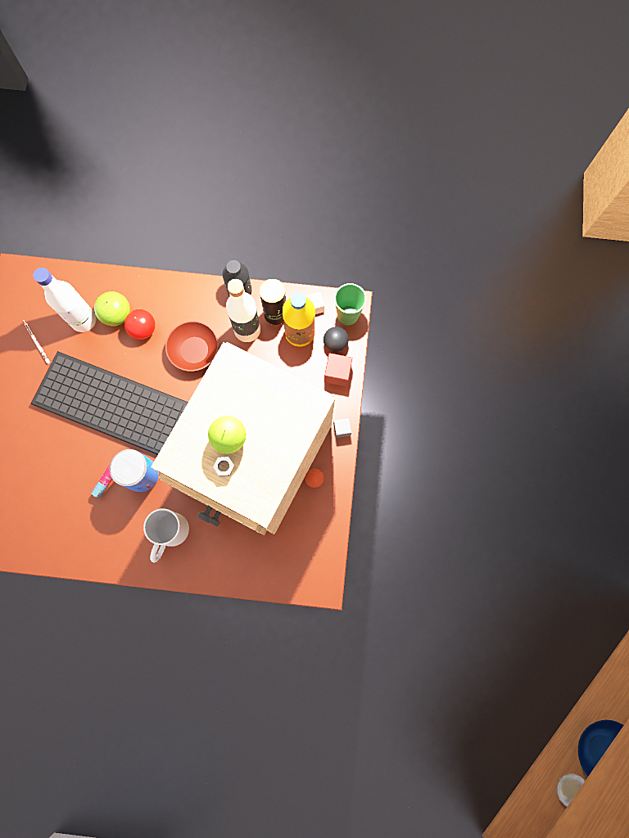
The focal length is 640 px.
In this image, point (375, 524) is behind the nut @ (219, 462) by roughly 101 centimetres.
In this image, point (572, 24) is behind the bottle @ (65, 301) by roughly 129 centimetres.
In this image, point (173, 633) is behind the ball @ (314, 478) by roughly 73 centimetres.
